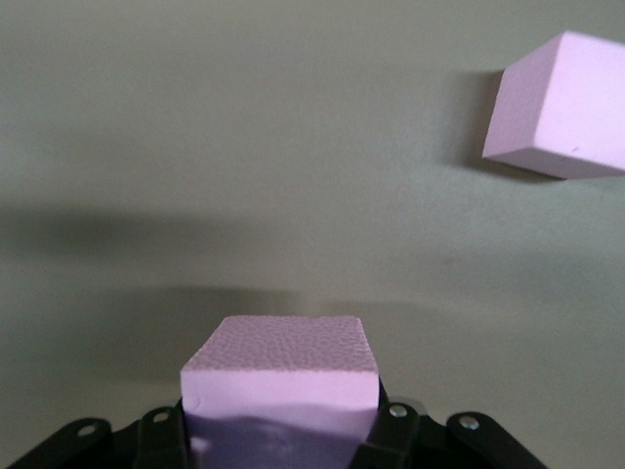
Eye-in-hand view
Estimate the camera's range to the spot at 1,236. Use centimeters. 26.2
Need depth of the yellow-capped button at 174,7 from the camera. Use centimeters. Yellow-capped button not found
